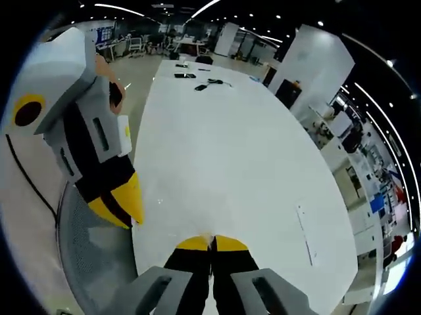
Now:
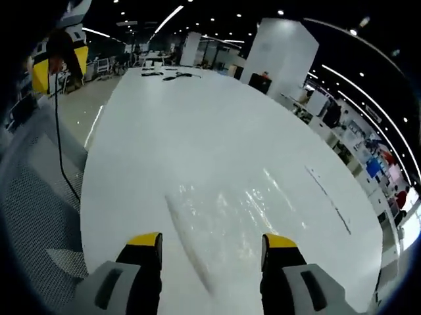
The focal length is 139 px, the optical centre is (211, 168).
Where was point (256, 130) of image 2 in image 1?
[265, 163]
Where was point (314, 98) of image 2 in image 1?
[339, 119]
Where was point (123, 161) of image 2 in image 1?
[161, 185]
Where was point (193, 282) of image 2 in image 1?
hidden
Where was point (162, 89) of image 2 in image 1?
[193, 103]
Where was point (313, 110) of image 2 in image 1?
[335, 130]
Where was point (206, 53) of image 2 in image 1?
[242, 45]
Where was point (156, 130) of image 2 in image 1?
[185, 158]
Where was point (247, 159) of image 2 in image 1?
[247, 193]
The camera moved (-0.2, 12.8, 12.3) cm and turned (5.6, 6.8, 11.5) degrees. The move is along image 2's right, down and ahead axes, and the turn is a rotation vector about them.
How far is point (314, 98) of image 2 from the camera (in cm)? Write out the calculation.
Match in image 1: (339, 119)
Lens distortion: too large to triangulate
Depth ≈ 161.1 cm
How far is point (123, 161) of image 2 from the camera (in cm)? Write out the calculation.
Match in image 1: (161, 185)
Lens distortion: too large to triangulate
Depth ≈ 22.7 cm
